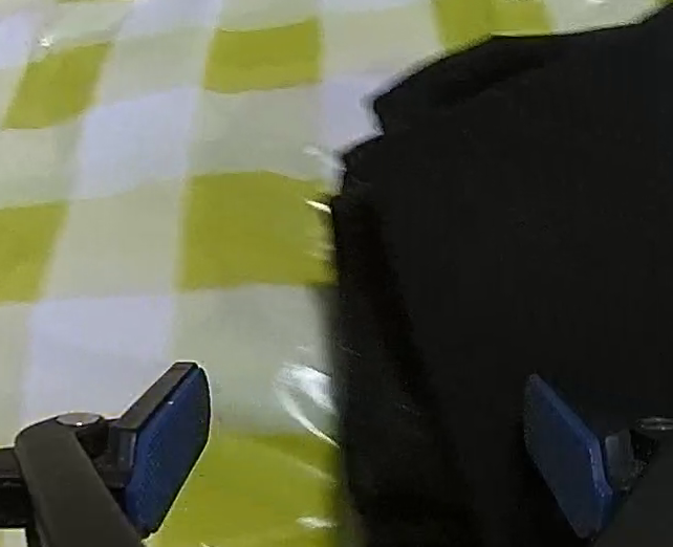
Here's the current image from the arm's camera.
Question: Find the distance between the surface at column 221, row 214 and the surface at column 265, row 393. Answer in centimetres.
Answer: Approx. 8.0 cm

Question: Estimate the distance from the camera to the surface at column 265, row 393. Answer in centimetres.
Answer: Approx. 24.4 cm

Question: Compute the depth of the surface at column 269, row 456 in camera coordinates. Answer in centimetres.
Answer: Approx. 23.1 cm

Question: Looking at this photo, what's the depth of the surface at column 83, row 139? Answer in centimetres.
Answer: Approx. 33.4 cm

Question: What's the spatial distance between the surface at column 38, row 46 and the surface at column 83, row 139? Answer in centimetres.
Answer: Approx. 10.1 cm

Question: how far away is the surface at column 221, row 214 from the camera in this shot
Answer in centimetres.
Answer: Approx. 29.2 cm

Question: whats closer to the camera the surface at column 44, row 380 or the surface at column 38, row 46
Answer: The surface at column 44, row 380

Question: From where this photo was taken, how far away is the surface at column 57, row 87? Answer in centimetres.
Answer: Approx. 36.4 cm

